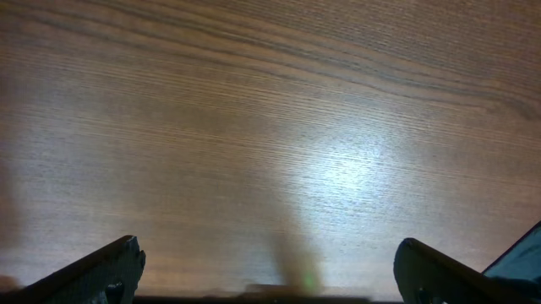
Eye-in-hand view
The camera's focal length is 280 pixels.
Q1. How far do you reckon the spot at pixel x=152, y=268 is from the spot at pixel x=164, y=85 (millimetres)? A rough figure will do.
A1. About 230mm

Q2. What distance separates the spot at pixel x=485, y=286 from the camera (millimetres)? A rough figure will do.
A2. About 61mm

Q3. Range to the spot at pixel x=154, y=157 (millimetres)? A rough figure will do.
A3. About 250mm

